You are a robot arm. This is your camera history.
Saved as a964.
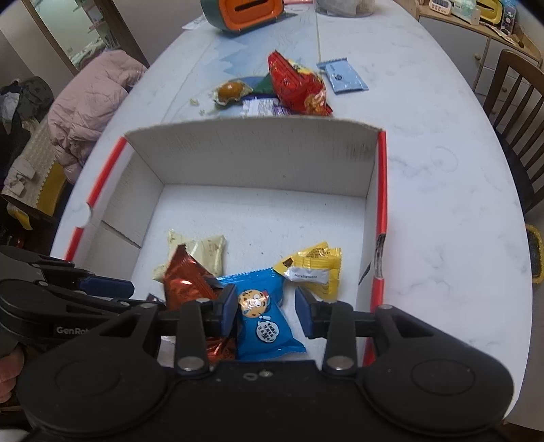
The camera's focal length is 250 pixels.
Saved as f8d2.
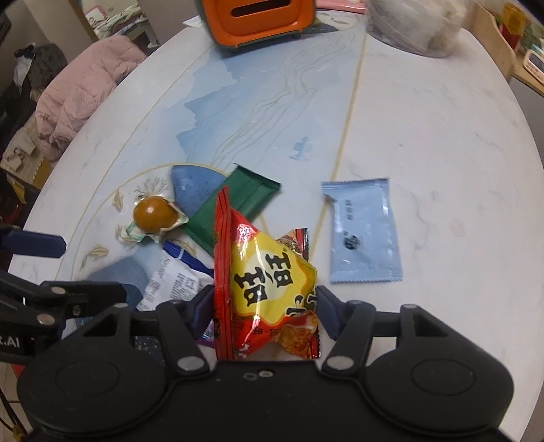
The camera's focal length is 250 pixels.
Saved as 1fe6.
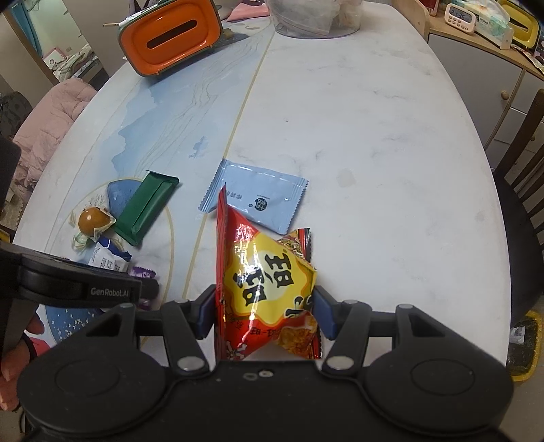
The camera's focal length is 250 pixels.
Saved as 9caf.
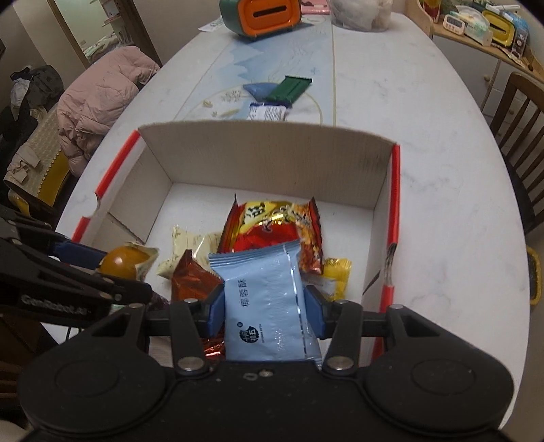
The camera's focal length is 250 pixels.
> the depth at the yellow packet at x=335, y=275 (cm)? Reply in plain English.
From the viewpoint of this photo, the yellow packet at x=335, y=275 is 20.7 cm away.
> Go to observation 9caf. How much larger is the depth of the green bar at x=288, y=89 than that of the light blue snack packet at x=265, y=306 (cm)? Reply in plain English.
The extra depth of the green bar at x=288, y=89 over the light blue snack packet at x=265, y=306 is 25.9 cm.
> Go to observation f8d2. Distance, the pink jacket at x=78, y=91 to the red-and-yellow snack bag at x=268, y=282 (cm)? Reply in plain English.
Measured point to point, the pink jacket at x=78, y=91 and the red-and-yellow snack bag at x=268, y=282 are 100.2 cm apart.
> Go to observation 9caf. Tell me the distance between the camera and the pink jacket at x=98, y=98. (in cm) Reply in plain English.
By my estimate, the pink jacket at x=98, y=98 is 77.3 cm from the camera.
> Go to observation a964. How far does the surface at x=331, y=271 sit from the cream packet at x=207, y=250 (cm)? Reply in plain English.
The actual distance between the cream packet at x=207, y=250 and the surface at x=331, y=271 is close to 12.5 cm.
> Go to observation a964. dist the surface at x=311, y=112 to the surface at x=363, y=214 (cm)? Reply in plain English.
Measured in 3D, the distance from the surface at x=311, y=112 to the surface at x=363, y=214 is 17.7 cm.
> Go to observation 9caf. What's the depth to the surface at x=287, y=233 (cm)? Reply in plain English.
The distance between the lens and the surface at x=287, y=233 is 20.9 cm.
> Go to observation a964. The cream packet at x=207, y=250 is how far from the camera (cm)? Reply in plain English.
The distance between the lens and the cream packet at x=207, y=250 is 25.4 cm.
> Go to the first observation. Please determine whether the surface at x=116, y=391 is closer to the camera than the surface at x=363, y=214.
Yep
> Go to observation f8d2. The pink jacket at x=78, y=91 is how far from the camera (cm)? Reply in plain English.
The pink jacket at x=78, y=91 is at a depth of 61.9 cm.
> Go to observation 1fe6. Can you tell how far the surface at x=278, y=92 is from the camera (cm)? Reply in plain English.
The camera sees the surface at x=278, y=92 at a depth of 30.8 cm.
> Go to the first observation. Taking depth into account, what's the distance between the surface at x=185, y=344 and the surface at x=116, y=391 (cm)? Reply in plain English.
The vector from the surface at x=185, y=344 to the surface at x=116, y=391 has a length of 2.6 cm.
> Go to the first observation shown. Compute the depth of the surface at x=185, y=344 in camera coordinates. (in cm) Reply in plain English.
From the lens, the surface at x=185, y=344 is about 6.4 cm away.
